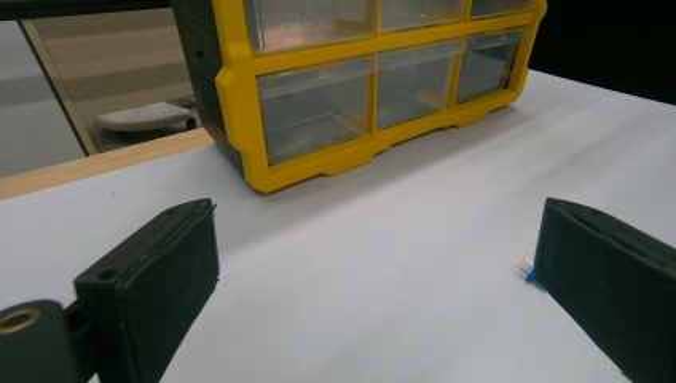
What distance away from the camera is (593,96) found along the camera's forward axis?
1.649 feet

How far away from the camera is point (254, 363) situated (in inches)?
7.42

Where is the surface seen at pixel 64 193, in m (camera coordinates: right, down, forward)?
(-0.255, 0.002, 0.319)

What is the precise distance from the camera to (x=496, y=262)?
0.246 metres

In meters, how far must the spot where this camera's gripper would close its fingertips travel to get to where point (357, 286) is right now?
0.129

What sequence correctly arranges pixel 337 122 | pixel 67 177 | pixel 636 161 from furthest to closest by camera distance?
1. pixel 67 177
2. pixel 636 161
3. pixel 337 122

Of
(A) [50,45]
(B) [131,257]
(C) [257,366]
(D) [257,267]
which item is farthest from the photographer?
(A) [50,45]

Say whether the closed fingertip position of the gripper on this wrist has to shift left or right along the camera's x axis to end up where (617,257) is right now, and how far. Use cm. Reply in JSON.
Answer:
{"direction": "right", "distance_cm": 4.1}

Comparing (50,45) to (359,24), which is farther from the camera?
(50,45)

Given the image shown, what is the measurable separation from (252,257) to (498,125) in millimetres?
342

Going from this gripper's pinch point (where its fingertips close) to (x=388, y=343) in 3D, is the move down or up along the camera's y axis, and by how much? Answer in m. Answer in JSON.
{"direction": "down", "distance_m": 0.080}

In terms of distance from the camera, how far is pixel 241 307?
21.8 centimetres

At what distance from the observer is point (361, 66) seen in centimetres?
30.0

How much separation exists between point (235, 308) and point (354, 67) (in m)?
0.212

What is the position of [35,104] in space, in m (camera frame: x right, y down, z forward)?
(-0.929, -0.267, 1.053)

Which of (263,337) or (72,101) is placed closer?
(263,337)

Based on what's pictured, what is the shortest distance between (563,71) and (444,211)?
0.732 meters

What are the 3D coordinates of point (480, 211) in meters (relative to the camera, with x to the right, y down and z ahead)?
(0.120, 0.017, 0.293)

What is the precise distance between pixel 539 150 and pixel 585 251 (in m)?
0.356

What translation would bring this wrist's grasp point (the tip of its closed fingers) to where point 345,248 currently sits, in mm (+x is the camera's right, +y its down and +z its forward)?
(-5, 35, 146)

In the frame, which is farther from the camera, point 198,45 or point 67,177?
point 67,177

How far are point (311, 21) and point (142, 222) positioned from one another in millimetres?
212

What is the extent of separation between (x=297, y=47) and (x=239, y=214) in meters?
0.143

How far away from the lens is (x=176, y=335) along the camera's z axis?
0.233 feet

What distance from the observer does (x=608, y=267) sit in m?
0.064

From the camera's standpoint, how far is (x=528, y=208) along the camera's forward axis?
0.973 feet

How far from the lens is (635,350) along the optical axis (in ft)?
0.202
